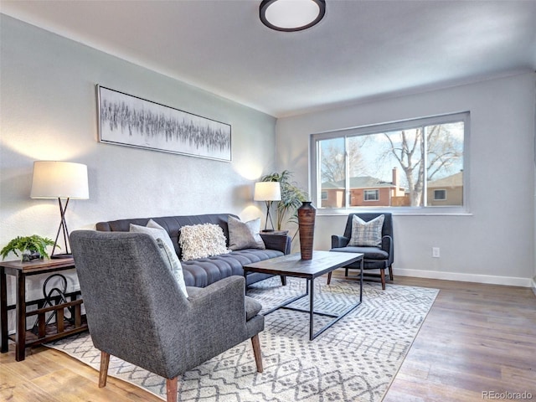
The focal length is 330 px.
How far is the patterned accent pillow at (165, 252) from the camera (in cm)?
161.3
